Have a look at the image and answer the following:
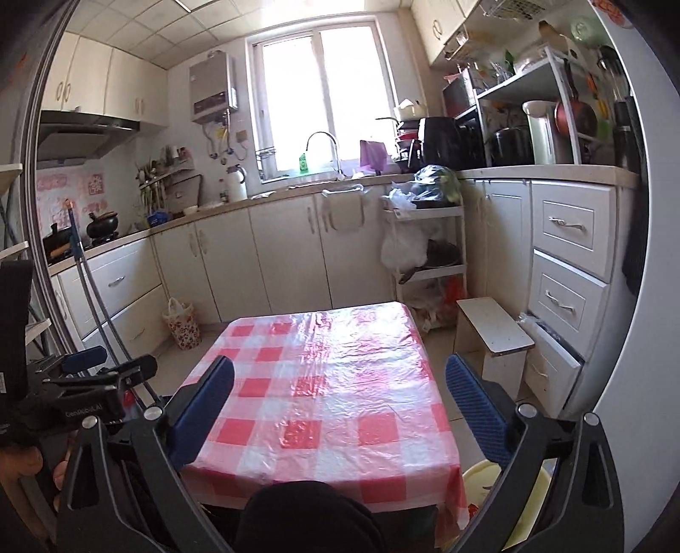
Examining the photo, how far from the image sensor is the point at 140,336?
120.7 cm

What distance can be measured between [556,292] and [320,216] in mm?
1138

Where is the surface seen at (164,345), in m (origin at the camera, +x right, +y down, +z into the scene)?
(-1.173, 0.405, 1.424)

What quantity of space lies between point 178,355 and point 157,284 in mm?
494

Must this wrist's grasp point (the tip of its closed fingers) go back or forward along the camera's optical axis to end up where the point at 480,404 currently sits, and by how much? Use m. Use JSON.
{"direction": "back", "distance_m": 0.049}

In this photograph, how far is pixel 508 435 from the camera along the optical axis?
2.37 inches

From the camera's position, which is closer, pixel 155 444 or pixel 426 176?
pixel 155 444

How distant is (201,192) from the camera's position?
177.4 cm

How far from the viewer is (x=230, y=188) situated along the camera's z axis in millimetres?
1678

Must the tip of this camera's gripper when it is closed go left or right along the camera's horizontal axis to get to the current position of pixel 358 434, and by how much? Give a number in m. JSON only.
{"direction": "right", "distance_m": 0.026}

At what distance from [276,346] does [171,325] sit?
47.41 inches

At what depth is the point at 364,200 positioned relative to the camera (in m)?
1.28

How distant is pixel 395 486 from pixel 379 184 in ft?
4.21

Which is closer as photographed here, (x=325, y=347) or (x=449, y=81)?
(x=325, y=347)

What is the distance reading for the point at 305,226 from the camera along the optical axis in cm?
137.1

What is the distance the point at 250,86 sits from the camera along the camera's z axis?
1546mm

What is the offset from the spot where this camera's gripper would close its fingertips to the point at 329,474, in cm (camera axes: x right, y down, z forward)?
(-1.5, 20.2, 13.8)

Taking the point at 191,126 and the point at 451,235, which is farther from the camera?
the point at 191,126

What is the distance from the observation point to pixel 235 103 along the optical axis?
1.54 meters

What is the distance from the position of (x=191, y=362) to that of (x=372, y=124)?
2.04m

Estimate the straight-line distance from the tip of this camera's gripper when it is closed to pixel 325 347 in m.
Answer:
0.45

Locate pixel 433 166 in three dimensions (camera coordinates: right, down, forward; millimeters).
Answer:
(440, -556, 1086)

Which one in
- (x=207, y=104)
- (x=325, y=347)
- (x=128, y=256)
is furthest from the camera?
(x=207, y=104)

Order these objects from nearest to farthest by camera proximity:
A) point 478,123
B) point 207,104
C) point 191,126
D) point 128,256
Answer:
point 478,123 → point 128,256 → point 207,104 → point 191,126

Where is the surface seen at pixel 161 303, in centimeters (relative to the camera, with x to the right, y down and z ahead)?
(-119.7, 12.5, 145.2)

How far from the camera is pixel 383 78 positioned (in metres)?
1.56

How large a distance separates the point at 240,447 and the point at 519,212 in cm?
99.3
